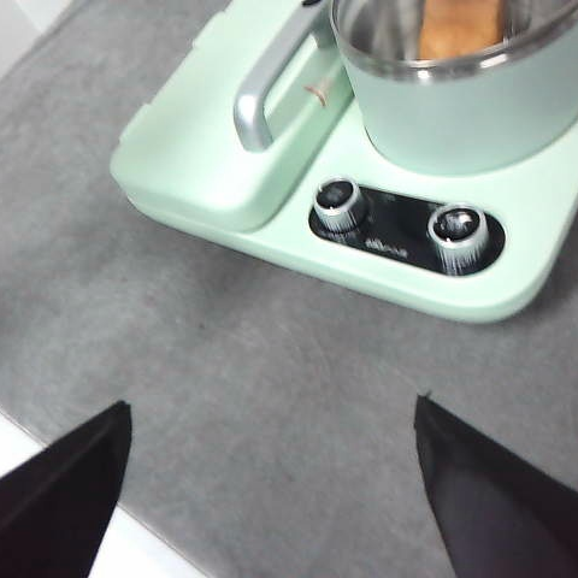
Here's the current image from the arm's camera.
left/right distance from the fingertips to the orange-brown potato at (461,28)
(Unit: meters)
Approximately 0.111 meters right.
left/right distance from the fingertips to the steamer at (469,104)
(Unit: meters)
Approximately 0.112 meters right.
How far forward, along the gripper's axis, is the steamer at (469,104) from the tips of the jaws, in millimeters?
About 225 millimeters.
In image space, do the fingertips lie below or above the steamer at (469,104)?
The fingertips appear below the steamer at (469,104) in the photo.
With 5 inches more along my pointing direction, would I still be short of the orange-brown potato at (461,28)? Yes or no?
yes
